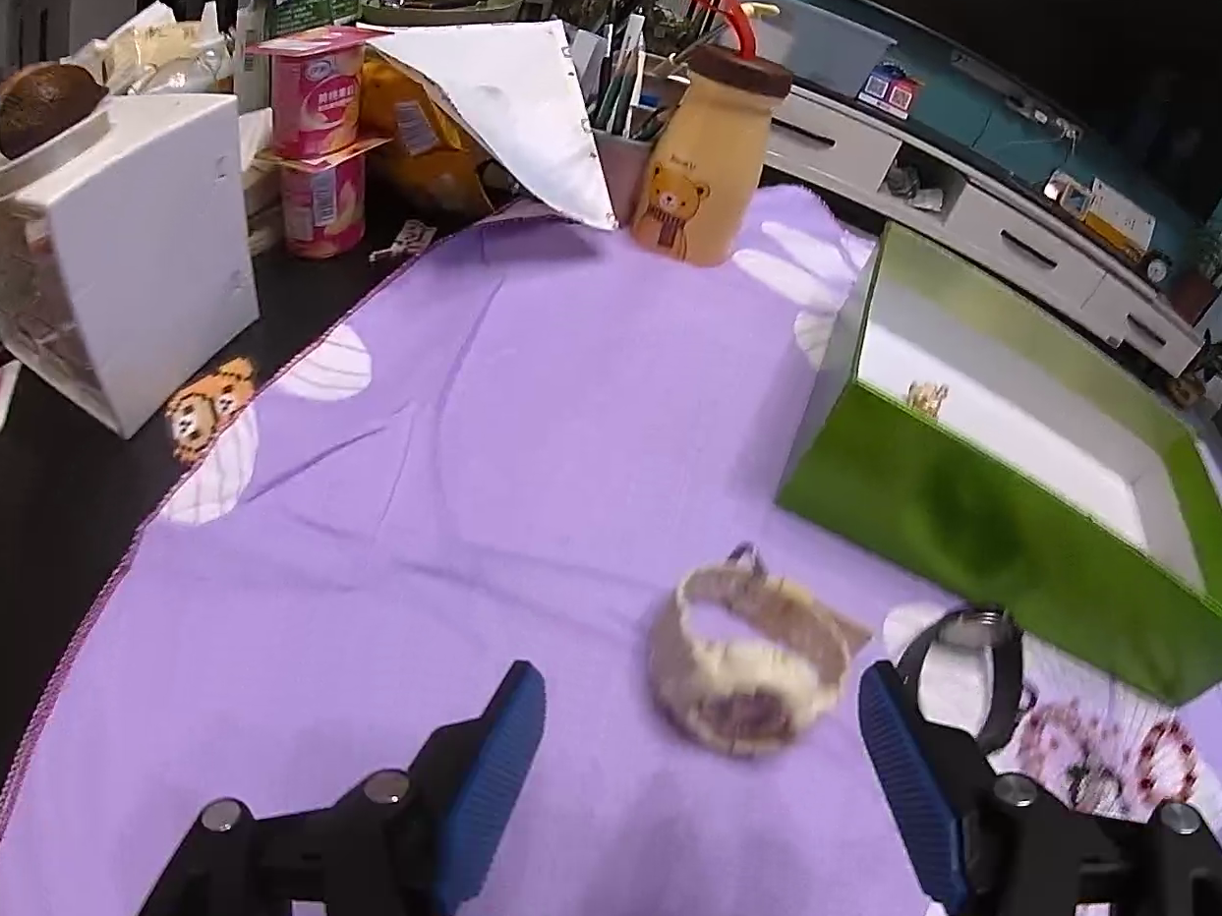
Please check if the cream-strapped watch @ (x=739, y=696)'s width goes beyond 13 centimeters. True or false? False
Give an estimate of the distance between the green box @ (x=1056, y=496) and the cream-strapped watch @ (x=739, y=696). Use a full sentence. Between the green box @ (x=1056, y=496) and the cream-strapped watch @ (x=739, y=696), the distance is 14.2 centimeters.
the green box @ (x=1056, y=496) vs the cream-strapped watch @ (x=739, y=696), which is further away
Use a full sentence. Of the green box @ (x=1056, y=496) and the cream-strapped watch @ (x=739, y=696), the more distant from the viewpoint is the green box.
